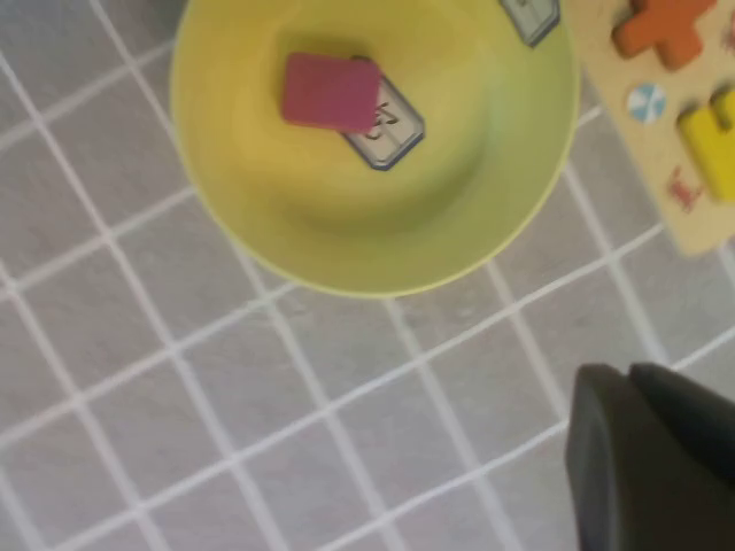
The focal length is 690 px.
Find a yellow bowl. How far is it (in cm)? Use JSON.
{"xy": [346, 229], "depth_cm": 25.0}
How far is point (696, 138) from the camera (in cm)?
24.4
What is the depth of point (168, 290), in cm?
25.6
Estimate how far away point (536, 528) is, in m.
0.265
